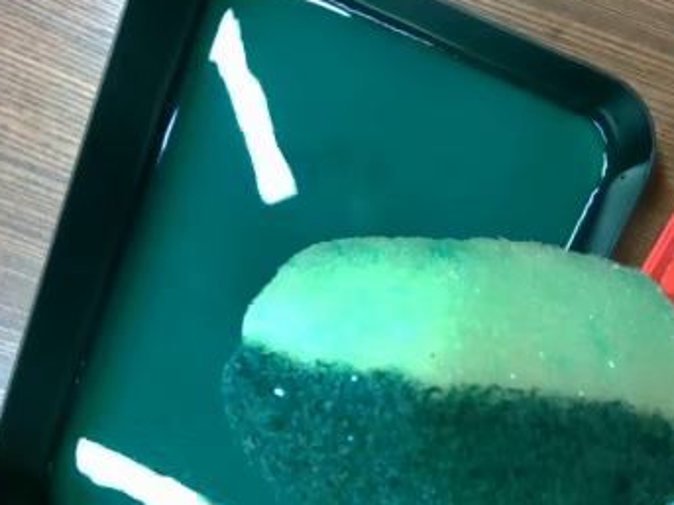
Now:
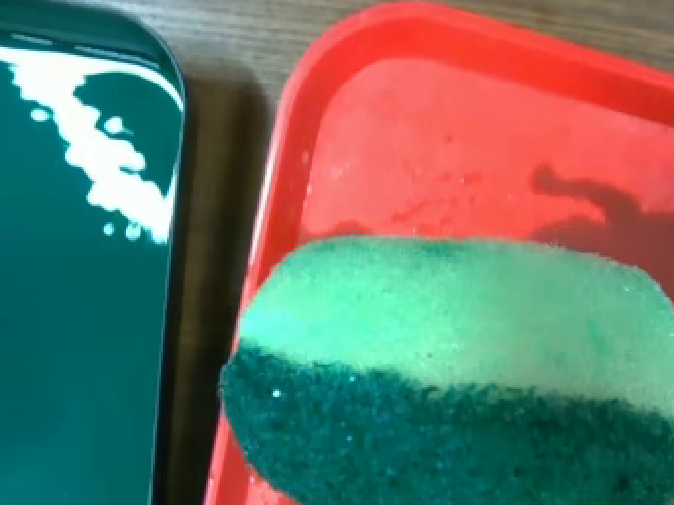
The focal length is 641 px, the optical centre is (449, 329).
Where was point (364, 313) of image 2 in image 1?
moved
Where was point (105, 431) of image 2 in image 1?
hidden
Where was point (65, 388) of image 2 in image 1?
hidden
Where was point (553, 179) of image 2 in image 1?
out of view
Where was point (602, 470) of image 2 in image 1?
on the gripper
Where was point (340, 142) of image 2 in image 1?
out of view
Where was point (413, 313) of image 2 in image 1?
moved
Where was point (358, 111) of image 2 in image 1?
out of view
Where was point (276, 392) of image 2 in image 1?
on the gripper
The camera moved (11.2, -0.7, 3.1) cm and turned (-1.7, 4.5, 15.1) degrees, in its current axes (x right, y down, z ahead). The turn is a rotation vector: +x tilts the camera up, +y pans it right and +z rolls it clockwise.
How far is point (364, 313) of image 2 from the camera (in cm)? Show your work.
In image 1: it moved, so can't triangulate
Estimated depth ≈ 6.6 cm
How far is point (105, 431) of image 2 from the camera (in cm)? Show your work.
In image 1: hidden, so can't triangulate
Estimated depth ≈ 24.4 cm
